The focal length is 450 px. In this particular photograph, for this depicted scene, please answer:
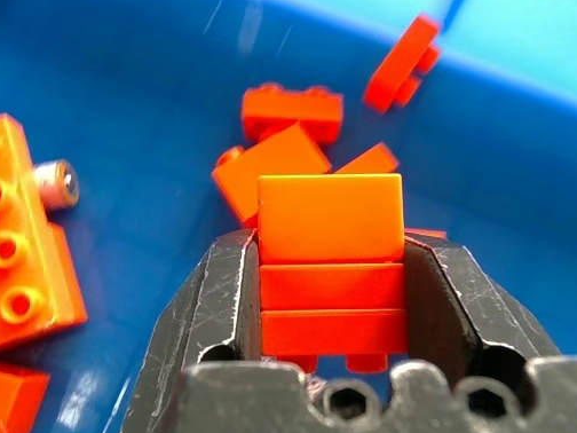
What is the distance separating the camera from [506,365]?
0.201ft

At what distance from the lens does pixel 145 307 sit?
0.14 meters

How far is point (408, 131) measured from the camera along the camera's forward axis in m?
0.16

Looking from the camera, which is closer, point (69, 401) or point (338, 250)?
point (338, 250)

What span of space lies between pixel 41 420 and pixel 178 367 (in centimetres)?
9.8

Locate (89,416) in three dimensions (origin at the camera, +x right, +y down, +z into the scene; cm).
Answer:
(-5.9, 5.9, 13.1)

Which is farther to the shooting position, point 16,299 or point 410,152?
point 410,152

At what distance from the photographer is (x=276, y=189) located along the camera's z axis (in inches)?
3.85

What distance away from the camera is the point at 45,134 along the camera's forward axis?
6.20 inches

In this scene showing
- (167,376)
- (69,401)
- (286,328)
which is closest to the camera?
(167,376)

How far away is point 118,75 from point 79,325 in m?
0.09

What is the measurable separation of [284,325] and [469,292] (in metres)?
0.04

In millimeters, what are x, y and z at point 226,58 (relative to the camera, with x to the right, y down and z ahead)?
(-23, -58, 168)

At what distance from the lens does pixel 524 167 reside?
16.1cm

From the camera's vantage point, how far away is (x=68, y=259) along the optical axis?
14.0cm

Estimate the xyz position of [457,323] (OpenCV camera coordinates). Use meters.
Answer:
(0.025, 0.016, 0.066)

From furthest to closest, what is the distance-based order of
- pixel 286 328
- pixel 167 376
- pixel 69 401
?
pixel 69 401 → pixel 286 328 → pixel 167 376

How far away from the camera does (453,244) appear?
8.9 centimetres

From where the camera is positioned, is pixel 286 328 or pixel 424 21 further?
pixel 424 21

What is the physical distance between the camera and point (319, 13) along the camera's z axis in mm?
172

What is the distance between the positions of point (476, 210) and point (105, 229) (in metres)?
0.13

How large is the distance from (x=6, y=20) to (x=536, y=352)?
19.8 centimetres

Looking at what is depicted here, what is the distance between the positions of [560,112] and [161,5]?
0.15m
